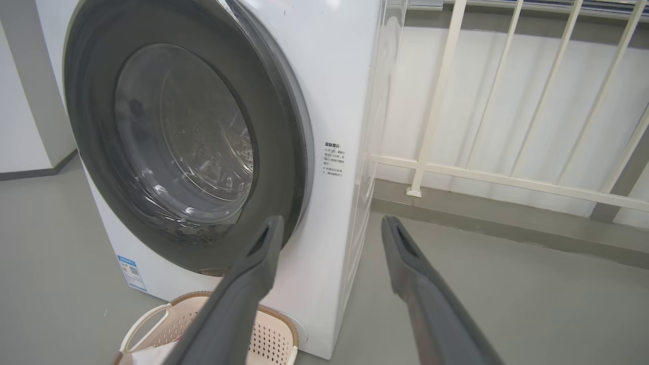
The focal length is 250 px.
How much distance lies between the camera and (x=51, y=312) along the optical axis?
2.121 ft

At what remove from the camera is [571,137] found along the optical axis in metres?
1.09

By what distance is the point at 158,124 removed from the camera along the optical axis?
49.4 cm

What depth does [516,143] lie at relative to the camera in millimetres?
1178

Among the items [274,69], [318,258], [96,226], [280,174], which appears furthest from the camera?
[96,226]

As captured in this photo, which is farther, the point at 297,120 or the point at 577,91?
the point at 577,91

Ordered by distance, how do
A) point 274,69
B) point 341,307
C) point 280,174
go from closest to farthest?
point 274,69, point 280,174, point 341,307

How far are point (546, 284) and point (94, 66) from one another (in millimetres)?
1394

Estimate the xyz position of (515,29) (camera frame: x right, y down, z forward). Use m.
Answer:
(0.837, -0.753, 1.018)

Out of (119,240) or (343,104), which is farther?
(119,240)

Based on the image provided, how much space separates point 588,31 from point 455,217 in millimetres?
943

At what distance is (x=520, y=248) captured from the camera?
1066 mm

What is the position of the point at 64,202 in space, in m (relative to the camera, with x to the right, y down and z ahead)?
(-1.250, -0.008, 1.166)

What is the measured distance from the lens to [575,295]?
2.718 ft

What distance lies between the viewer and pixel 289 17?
301mm

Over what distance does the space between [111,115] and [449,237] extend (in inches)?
47.76

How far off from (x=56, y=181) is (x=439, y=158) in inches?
84.43

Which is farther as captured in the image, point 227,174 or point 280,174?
point 227,174

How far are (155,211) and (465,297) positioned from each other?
2.979 ft

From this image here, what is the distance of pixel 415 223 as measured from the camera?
1.20 meters

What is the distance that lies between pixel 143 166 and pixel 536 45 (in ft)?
4.99

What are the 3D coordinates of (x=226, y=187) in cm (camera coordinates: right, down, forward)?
(-18.6, -3.0, 48.1)

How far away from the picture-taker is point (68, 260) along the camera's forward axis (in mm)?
829
